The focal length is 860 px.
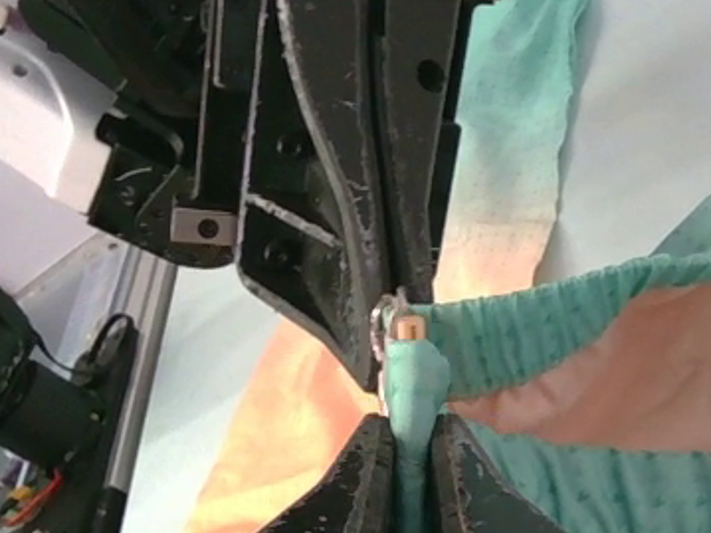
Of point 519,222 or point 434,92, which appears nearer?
point 434,92

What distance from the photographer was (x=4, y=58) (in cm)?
33.3

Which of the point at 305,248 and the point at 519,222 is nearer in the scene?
the point at 305,248

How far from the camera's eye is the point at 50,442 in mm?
587

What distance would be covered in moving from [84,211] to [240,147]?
0.437ft

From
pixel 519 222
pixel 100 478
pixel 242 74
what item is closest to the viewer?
pixel 242 74

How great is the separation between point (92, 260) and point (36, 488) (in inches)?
11.05

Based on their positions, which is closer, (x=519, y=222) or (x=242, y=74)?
(x=242, y=74)

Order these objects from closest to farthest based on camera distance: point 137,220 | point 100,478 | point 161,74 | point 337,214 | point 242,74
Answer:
point 337,214, point 242,74, point 161,74, point 137,220, point 100,478

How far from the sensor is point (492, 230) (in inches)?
18.06

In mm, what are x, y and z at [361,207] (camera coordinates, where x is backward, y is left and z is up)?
(-191, -2, 13)

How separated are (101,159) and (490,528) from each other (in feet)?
0.927

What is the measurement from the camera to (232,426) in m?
0.510

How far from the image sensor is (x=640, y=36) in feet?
1.634

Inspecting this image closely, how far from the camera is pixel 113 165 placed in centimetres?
34.1

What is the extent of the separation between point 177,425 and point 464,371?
41.4 centimetres

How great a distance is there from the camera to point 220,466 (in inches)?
19.49

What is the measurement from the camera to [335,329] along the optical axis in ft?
0.651

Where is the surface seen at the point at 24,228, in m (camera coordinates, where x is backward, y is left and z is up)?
(-0.891, 0.333, 0.037)

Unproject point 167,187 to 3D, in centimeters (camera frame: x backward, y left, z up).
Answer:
(-34.1, 7.3, 3.0)

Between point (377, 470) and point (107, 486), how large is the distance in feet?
1.595

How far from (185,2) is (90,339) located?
467 mm

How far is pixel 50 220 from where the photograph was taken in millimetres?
885
